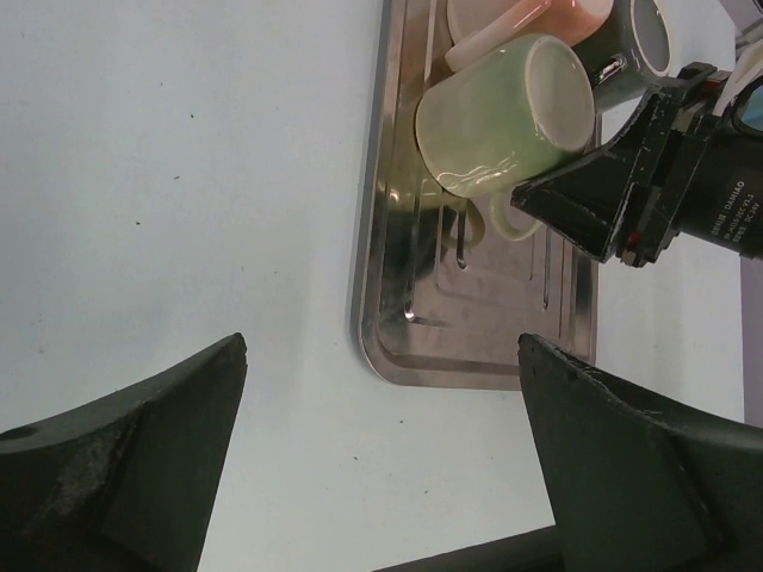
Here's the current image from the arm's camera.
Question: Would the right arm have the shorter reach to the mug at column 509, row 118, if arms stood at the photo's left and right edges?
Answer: yes

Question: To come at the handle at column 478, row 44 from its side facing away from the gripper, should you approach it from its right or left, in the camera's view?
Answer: right

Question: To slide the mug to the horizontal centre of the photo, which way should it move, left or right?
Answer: left

